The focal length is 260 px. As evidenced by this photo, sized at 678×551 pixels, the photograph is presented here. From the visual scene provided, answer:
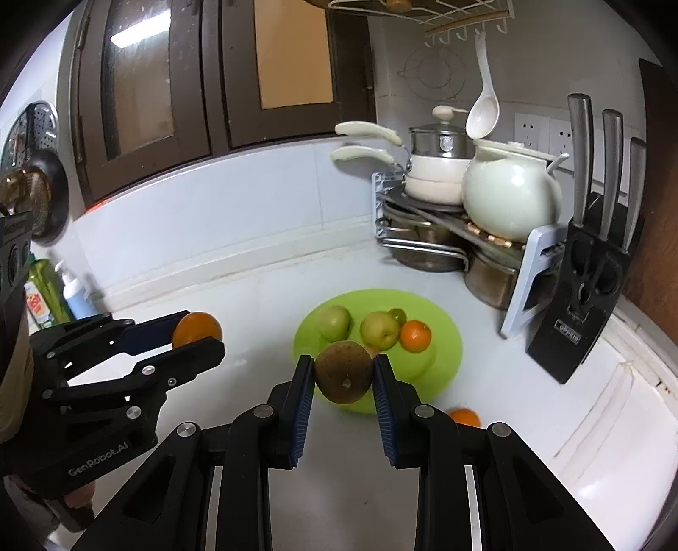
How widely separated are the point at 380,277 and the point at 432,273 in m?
0.103

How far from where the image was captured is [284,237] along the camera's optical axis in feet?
1.844

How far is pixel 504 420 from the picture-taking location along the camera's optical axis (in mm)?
227

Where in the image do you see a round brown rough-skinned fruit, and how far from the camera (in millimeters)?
(343, 372), 105 millimeters

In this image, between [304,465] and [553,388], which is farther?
[553,388]

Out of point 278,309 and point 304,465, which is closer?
point 304,465

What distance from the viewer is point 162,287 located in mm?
490

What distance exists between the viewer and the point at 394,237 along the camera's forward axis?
490 millimetres

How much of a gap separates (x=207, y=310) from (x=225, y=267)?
127mm

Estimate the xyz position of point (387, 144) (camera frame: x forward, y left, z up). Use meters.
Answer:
(0.533, -0.102, 0.339)

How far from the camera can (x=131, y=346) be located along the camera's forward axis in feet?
0.382

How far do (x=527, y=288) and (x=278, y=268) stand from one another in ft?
1.544

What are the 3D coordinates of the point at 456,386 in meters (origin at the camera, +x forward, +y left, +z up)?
(0.278, -0.136, -0.115)

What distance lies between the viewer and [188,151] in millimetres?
438

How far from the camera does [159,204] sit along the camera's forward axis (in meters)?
0.418

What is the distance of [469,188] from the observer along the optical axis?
1.015 ft

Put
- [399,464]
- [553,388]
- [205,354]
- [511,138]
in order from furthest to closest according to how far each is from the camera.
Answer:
1. [511,138]
2. [553,388]
3. [205,354]
4. [399,464]

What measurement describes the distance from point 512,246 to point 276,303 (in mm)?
385
